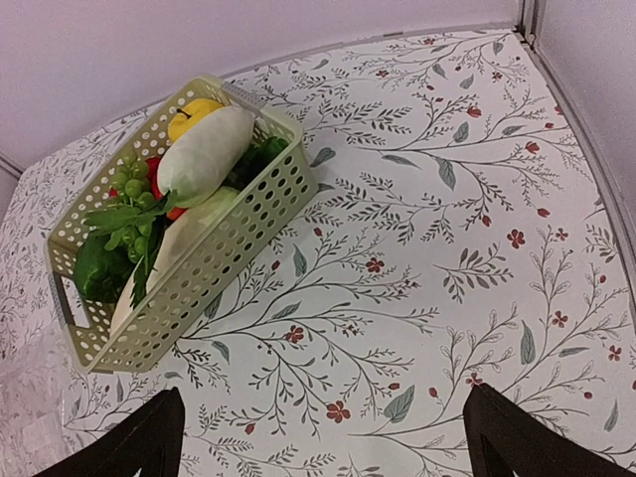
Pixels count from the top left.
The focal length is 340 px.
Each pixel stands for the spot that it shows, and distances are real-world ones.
How far apart, point to point, are the spot at 263,359 and the spot at 140,195? -> Around 19.7 cm
How far apart, point to point, are the spot at 286,219 and the spot at 521,110? -> Around 28.0 cm
How far apart, point to point, are the spot at 485,81 and the spot at 295,345? -> Around 35.4 cm
If you measured from the camera, would the spot at 485,81 or the spot at 263,359 be closer? -> The spot at 263,359
The spot at 310,34 — depth? -> Around 44.6 cm
